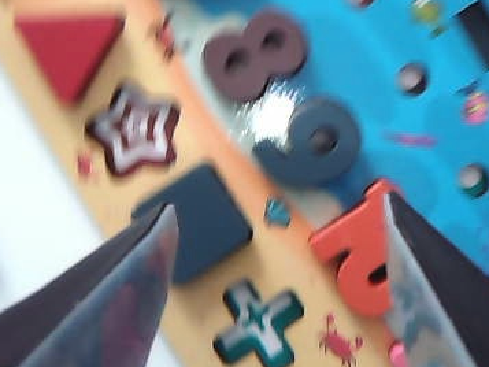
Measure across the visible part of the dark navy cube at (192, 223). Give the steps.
Actual span ≈ 3.1 cm
Edges: (168, 185), (218, 262)
Span in the image = √((218 − 168)² + (262 − 185)²) = 92 px
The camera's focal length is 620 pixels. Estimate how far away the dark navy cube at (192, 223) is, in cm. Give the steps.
Distance from the camera = focal length × actual span ÷ span in the image = 620 × 3.1 ÷ 92 = 20.9 cm
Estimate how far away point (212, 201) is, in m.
0.213
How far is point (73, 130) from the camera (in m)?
0.220
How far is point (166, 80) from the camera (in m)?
0.222
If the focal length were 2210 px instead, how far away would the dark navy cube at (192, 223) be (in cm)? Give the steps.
Distance from the camera = focal length × actual span ÷ span in the image = 2210 × 3.1 ÷ 92 = 74.5 cm
